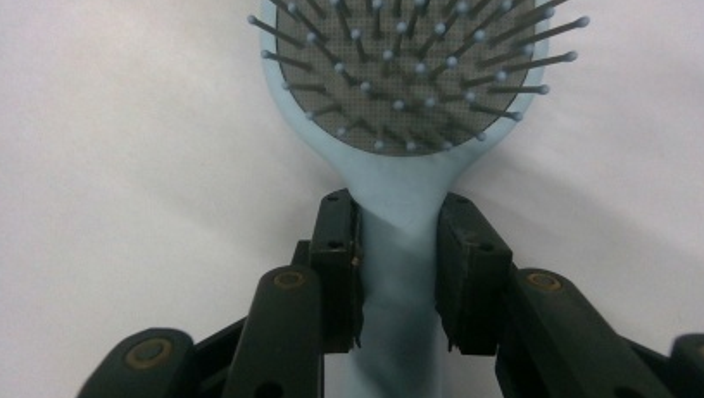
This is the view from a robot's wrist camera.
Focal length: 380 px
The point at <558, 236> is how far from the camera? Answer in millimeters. 115
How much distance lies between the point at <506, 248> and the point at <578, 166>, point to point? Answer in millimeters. 64
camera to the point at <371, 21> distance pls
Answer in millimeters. 78
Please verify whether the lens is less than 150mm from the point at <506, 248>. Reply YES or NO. YES
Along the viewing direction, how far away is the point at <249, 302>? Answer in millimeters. 111
